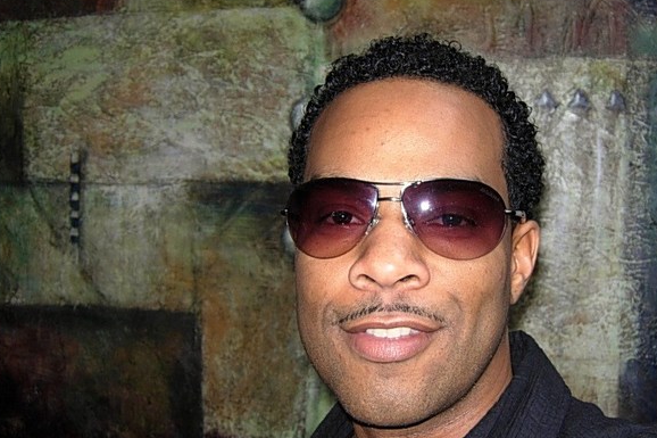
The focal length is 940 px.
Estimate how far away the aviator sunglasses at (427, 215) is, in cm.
60.7
